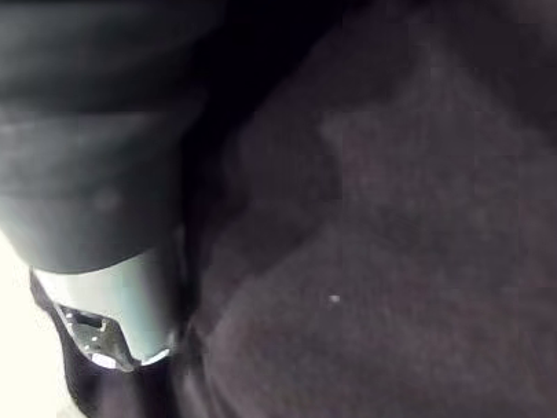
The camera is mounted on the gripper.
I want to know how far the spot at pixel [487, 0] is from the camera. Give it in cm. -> 6.2
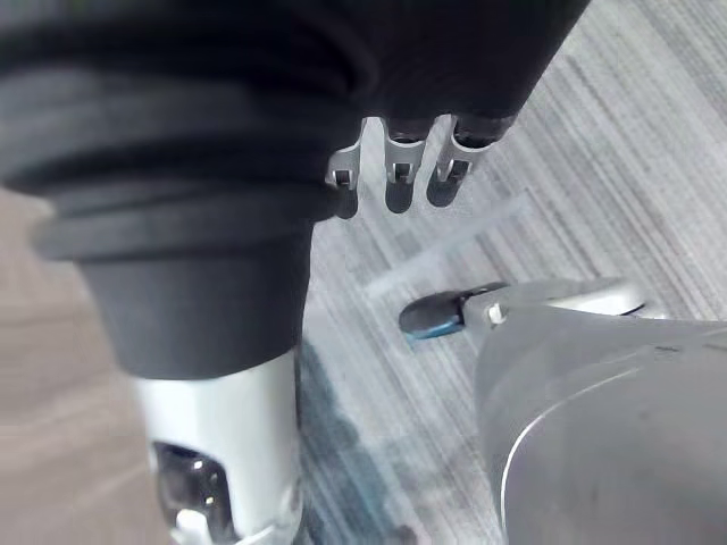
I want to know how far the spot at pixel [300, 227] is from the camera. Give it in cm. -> 5.6
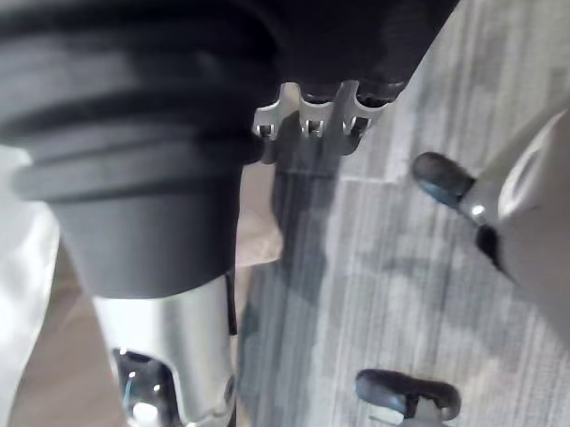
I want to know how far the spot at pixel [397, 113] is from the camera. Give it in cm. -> 59.2
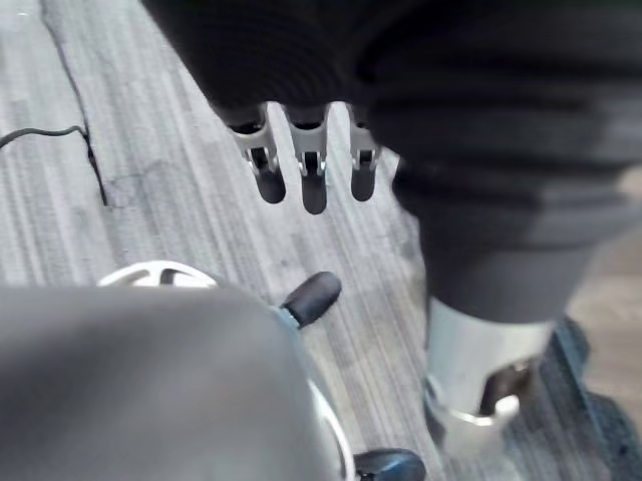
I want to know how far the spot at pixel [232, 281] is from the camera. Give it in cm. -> 55.7
